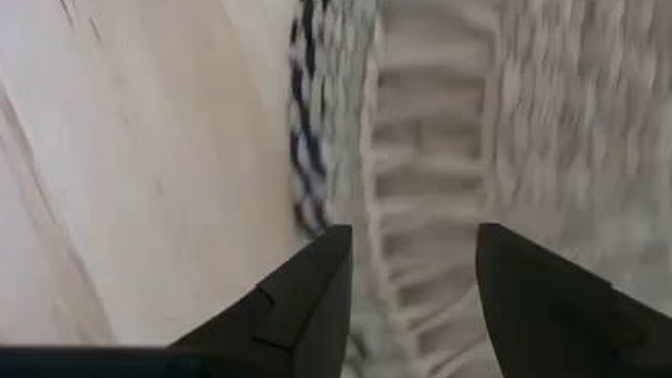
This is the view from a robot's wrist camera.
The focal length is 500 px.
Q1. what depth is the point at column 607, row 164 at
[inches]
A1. 6.0in

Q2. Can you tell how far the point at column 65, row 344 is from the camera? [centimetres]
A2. 20.4cm

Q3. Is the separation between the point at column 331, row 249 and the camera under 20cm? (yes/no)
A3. Yes

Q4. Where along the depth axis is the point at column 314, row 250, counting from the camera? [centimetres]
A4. 8.9cm

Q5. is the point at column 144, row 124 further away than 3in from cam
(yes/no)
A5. Yes

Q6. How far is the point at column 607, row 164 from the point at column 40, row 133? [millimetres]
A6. 197mm

